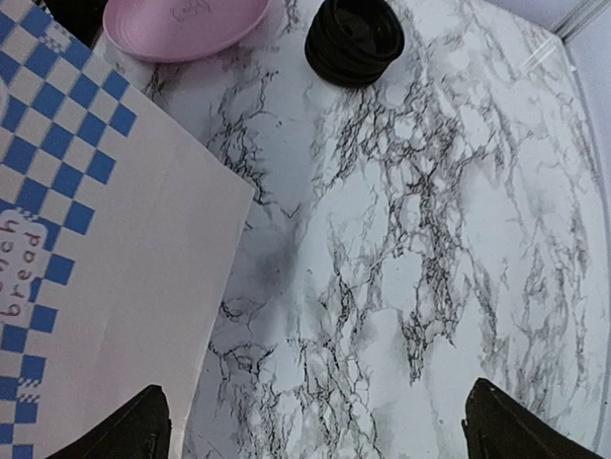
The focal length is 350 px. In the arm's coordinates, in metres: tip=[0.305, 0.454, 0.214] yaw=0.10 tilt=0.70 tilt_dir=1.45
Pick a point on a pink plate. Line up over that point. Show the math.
Pink plate: at (187, 17)
Going straight down, the gripper lands at: (274, 346)
Offset right in the image ≈ -0.113 m
Offset up in the image ≈ 0.348 m
Image right, in the arm's axes = (cos(yaw), sin(yaw)) = (cos(0.10), sin(0.10)) = (0.995, 0.100)
Image up, in the arm's axes = (-sin(yaw), cos(yaw)) = (-0.100, 0.995)
Move = offset right × image right + offset up × image up = -0.113 × (0.995, 0.100) + 0.348 × (-0.100, 0.995) = (-0.147, 0.335) m
New position = tip + move = (0.305, 0.454) + (-0.147, 0.335) = (0.158, 0.789) m
Distance to move = √((-0.147)² + 0.335²) = 0.366 m
Lined up before the move (within 0.02 m)? 0.366 ≥ 0.02, so no
